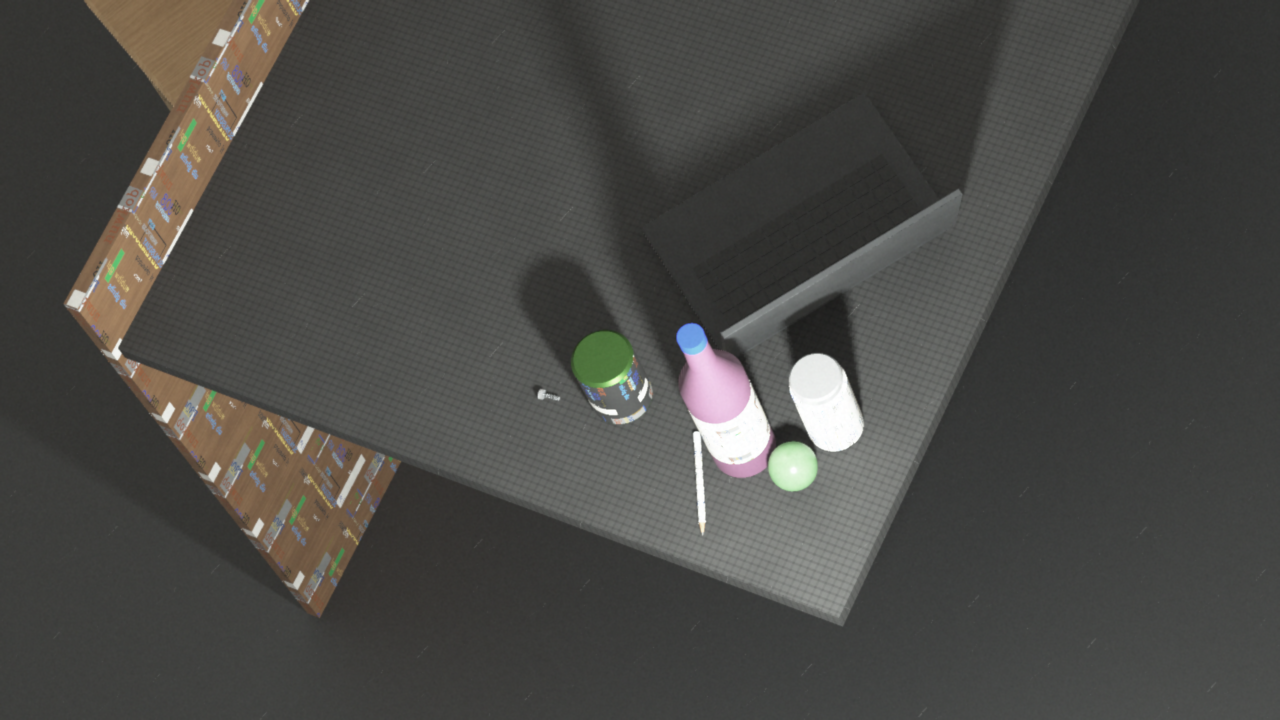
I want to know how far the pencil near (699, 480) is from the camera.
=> 4.62 m
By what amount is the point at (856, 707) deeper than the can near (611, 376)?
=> 0.82 m
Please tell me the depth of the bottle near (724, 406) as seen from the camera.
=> 4.45 m
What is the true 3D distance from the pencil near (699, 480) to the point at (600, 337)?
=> 0.20 m
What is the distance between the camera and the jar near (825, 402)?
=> 4.49 m
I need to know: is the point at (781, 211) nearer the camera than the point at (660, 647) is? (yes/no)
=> Yes
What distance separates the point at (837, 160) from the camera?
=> 4.75 m
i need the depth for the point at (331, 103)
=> 4.96 m
